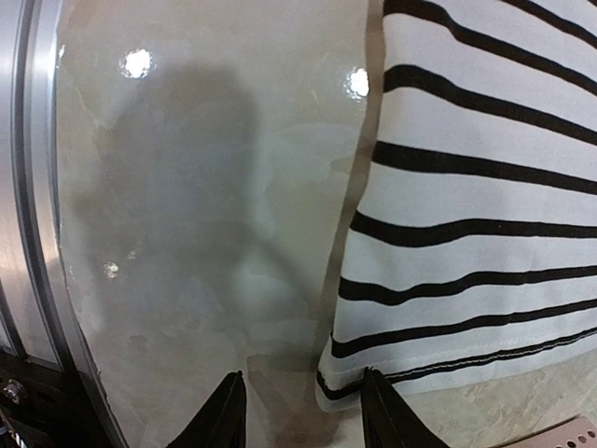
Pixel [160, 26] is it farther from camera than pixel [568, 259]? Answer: no
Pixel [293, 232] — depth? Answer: Pixel [293, 232] has a depth from the camera of 9 centimeters.
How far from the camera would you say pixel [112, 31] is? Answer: Pixel [112, 31] lies at roughly 7 centimeters from the camera.
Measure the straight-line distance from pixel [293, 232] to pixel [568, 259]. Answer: Going straight from pixel [293, 232] to pixel [568, 259] covers 11 centimeters.
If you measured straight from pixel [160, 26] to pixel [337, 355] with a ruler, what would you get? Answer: The estimated distance from pixel [337, 355] to pixel [160, 26] is 11 centimeters.
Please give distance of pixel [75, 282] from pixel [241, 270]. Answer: Pixel [241, 270] lies at a distance from pixel [75, 282] of about 6 centimeters.
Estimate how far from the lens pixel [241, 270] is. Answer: The scene depth at pixel [241, 270] is 9 centimeters.
